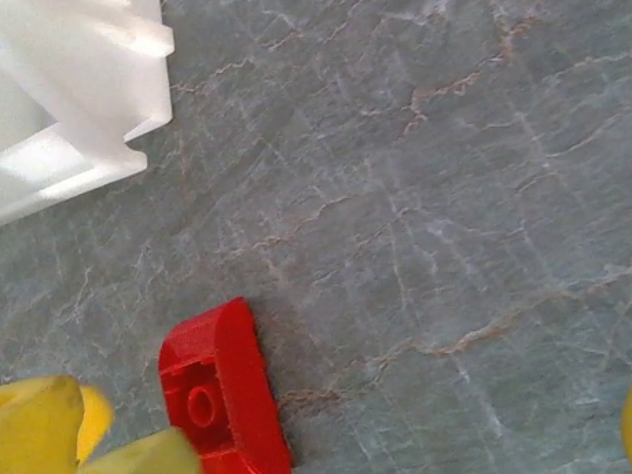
**Forward distance along the gripper's pointing direction, fingertips to the studded red block (m)?**
0.068 m

**How far is the studded red block laterally from where the fingertips are (m)?**
0.048 m to the left

